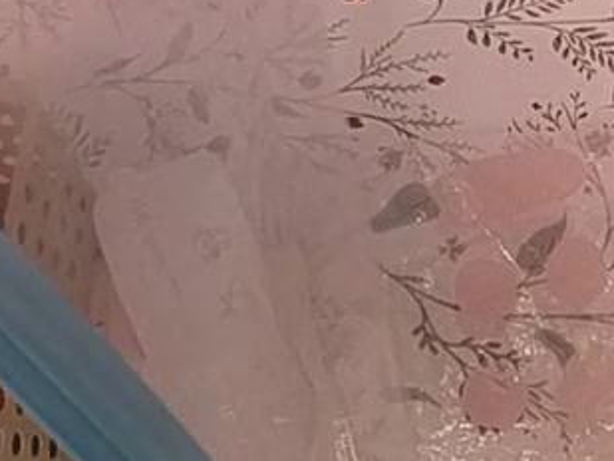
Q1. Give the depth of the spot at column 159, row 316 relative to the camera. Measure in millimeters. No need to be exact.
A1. around 280 mm

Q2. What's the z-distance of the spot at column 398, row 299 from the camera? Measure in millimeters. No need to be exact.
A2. around 274 mm

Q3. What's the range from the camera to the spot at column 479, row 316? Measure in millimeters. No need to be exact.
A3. around 268 mm

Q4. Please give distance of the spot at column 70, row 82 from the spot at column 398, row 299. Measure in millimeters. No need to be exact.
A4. around 204 mm

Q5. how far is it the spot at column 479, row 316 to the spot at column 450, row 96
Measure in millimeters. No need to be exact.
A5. around 104 mm

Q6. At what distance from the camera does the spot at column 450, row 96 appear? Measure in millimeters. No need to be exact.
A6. around 306 mm

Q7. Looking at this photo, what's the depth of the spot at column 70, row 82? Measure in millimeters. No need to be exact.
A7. around 338 mm

